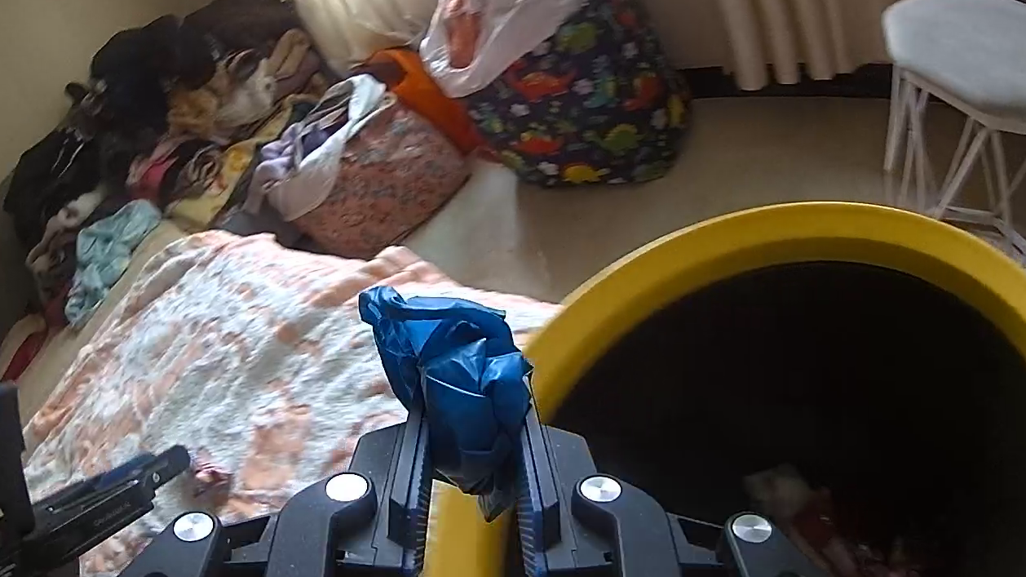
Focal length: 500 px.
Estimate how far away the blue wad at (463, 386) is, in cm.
10.4
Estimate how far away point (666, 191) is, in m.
1.068
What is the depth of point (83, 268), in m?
1.142
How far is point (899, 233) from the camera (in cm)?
16.0
